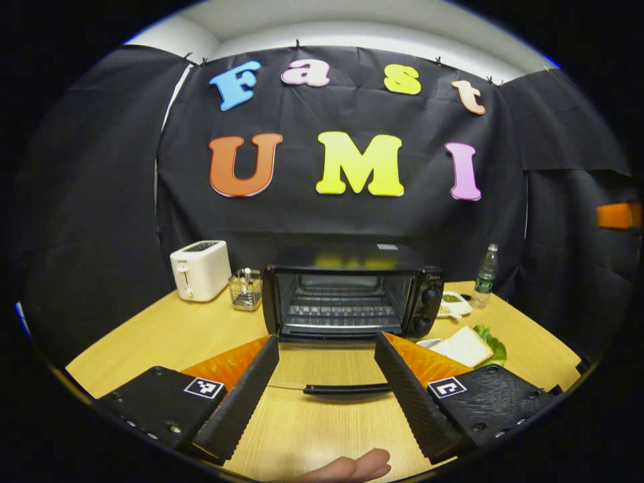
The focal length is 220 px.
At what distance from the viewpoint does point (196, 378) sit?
64 mm

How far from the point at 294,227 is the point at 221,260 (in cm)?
29.2

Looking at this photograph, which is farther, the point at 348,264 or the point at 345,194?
the point at 345,194

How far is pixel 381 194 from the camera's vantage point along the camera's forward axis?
29.33 inches

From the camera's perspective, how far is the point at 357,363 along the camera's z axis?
327 mm

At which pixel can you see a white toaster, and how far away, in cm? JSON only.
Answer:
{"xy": [200, 269], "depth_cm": 50.3}

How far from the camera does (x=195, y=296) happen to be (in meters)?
0.51

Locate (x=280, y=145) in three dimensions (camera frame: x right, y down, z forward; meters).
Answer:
(-0.157, -0.401, 0.709)

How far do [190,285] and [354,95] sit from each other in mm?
948

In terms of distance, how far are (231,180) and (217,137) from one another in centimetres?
24.5

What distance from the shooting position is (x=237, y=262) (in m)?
0.80

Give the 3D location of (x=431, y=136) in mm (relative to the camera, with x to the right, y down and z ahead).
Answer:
(437, -486, 685)

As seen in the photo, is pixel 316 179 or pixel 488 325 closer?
pixel 488 325

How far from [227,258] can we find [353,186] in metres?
0.53

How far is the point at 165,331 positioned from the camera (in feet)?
1.19

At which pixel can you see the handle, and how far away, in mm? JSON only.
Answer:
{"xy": [345, 388], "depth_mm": 237}

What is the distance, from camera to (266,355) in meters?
0.11

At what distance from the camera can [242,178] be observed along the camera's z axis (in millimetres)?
738

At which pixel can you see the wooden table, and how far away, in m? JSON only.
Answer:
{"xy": [172, 335], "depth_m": 0.358}

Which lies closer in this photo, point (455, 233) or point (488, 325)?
point (488, 325)

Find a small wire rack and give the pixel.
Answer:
(245, 289)

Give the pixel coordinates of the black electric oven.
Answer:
[339,301]
